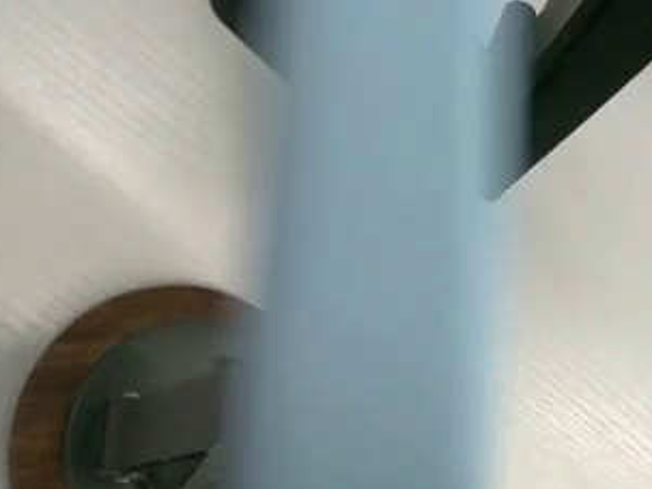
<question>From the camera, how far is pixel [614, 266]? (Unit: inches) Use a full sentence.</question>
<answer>In this image, the depth of pixel [614, 266] is roughly 15.0 inches.</answer>
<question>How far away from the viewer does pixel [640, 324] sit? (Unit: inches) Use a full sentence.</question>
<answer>From the lens, pixel [640, 324] is about 15.1 inches away.</answer>
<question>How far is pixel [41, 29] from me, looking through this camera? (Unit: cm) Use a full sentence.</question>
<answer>The camera sees pixel [41, 29] at a depth of 25.7 centimeters.</answer>
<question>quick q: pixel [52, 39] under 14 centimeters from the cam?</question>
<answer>no</answer>
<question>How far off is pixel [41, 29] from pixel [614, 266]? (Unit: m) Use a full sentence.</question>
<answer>The segment joining pixel [614, 266] and pixel [41, 29] has a length of 0.239 meters.</answer>
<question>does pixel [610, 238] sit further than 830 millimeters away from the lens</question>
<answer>no</answer>
